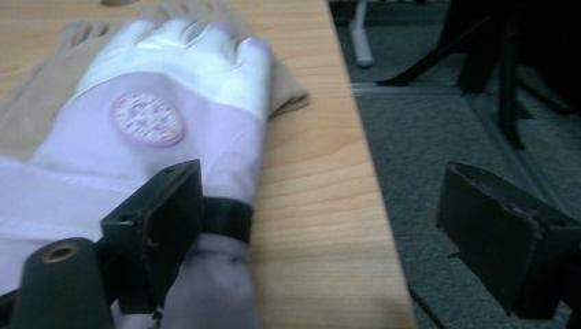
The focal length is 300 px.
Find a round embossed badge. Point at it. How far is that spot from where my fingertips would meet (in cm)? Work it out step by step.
Where the fingertips would meet: at (313, 181), depth ≈ 11.2 cm
Round embossed badge: at (145, 118), depth ≈ 13.3 cm
Forward = object depth - fingertip depth = 13.3 - 11.2 = 2.1 cm
Right of the fingertips ≈ -7.3 cm
Down from the fingertips ≈ -2.7 cm
Straight-line distance = sqrt(forward^2 + right^2 + down^2) = sqrt(2.1^2 + (-7.3)^2 + (-2.7)^2) = 8.1 cm
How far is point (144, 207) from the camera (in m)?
0.065
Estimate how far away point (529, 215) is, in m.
0.062
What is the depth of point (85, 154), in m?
0.125
